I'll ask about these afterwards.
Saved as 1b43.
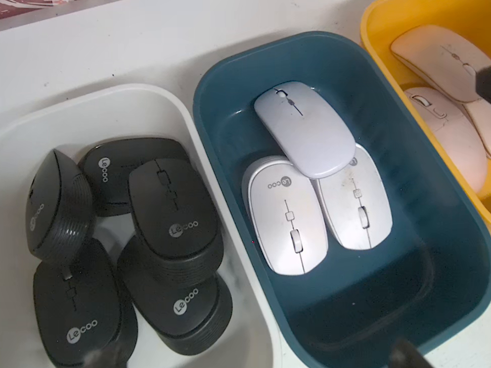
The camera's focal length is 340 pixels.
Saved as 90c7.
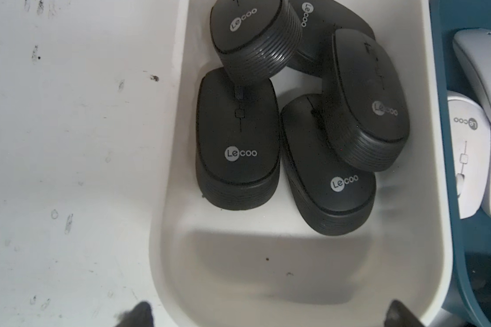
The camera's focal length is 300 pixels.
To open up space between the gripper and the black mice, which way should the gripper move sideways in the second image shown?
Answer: Left.
